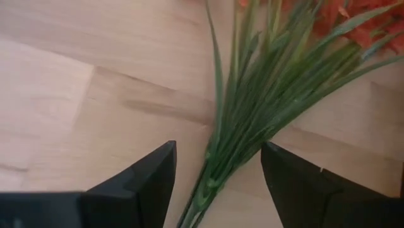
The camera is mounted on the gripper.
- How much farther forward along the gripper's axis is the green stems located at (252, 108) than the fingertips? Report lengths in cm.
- 1.6cm
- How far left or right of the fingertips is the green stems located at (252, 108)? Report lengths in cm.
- right: 1.9cm
